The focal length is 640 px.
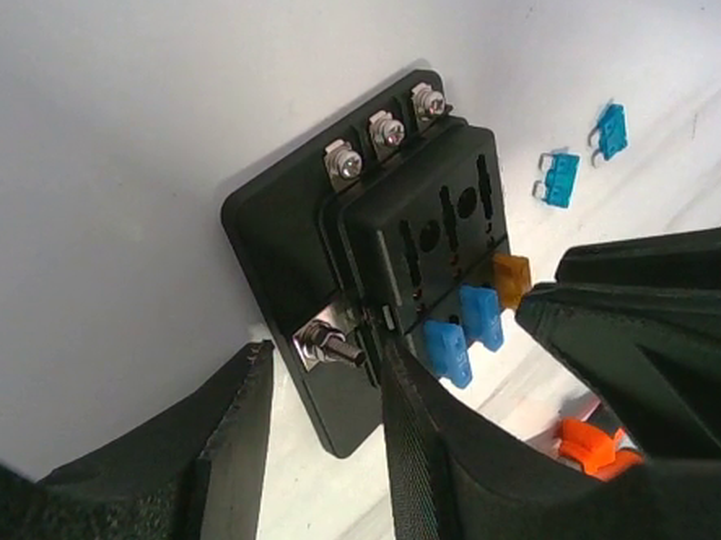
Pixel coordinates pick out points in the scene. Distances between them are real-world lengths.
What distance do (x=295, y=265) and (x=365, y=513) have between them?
9.3 cm

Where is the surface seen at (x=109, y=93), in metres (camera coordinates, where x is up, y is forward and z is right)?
(0.030, 0.105, -0.042)

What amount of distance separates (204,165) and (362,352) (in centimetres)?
5.7

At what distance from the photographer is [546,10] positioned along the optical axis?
0.631ft

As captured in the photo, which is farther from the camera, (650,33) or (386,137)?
(650,33)

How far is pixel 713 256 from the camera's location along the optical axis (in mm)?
138

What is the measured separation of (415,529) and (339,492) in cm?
11.1

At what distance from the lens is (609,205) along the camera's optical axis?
0.26 meters

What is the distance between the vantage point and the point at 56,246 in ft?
0.34

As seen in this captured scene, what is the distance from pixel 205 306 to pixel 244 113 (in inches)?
1.58

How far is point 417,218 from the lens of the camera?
5.59 inches

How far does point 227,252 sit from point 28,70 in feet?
0.17

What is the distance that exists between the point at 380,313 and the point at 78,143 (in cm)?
7.6

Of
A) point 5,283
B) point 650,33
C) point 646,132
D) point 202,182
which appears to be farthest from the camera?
point 646,132

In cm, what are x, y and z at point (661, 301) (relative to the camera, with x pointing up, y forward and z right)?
(-0.6, 12.9, 6.0)

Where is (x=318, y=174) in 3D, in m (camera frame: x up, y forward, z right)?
(0.021, 0.138, -0.009)

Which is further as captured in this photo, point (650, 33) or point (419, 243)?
point (650, 33)

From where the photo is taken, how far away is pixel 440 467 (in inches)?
3.06

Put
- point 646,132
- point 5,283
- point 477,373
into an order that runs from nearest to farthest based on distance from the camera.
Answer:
point 5,283 < point 477,373 < point 646,132

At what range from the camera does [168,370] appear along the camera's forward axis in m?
0.13

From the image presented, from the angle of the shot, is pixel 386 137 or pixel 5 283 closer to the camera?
pixel 5 283

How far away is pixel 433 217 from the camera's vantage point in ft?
0.48

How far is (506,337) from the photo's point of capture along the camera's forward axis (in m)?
0.23
